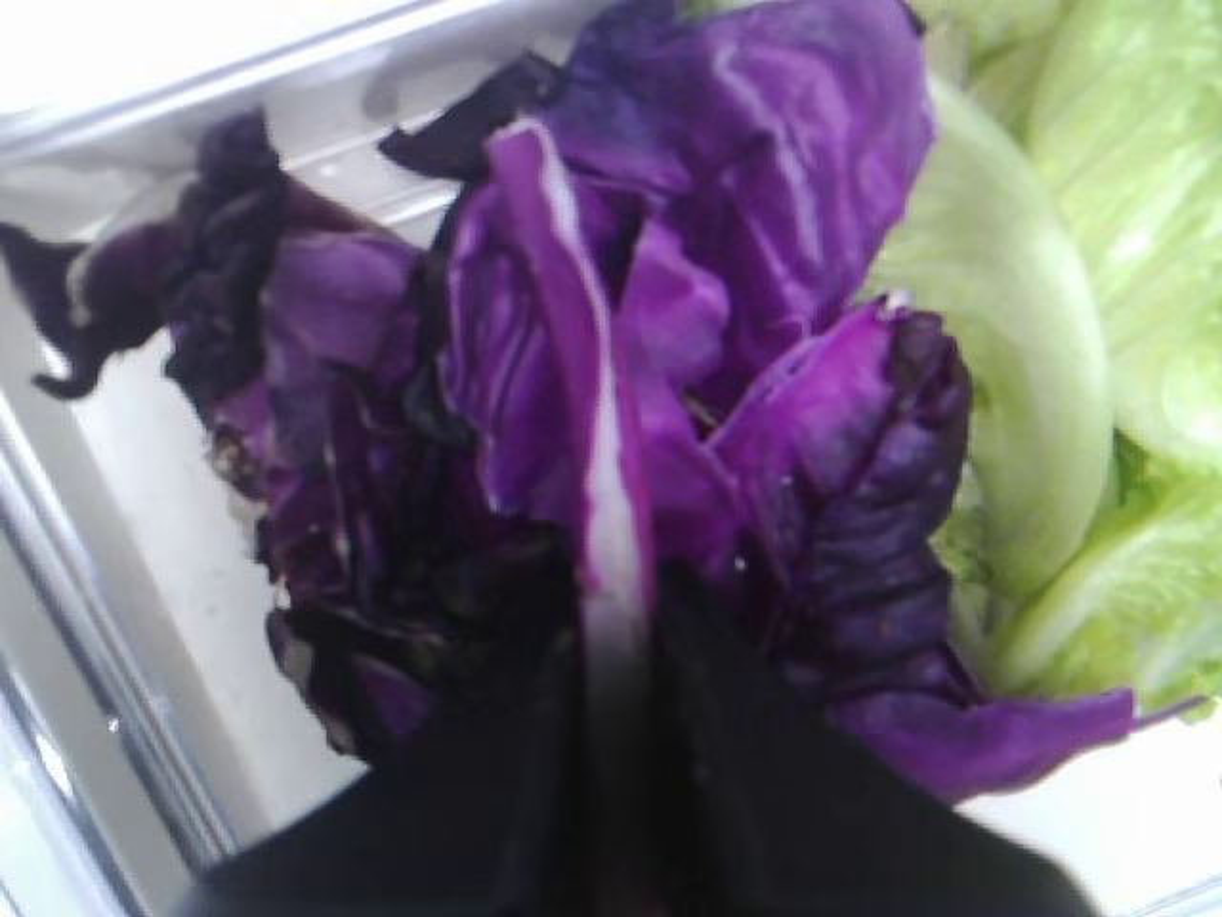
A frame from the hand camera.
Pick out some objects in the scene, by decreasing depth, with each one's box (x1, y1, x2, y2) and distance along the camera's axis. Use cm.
clear plastic container: [0, 0, 1222, 917], 14.2 cm
green lettuce: [985, 472, 1222, 713], 12.6 cm
green lettuce: [922, 17, 970, 88], 12.5 cm
green lettuce: [968, 31, 1056, 139], 11.7 cm
green lettuce: [871, 76, 1113, 598], 11.4 cm
green lettuce: [1027, 0, 1222, 468], 10.5 cm

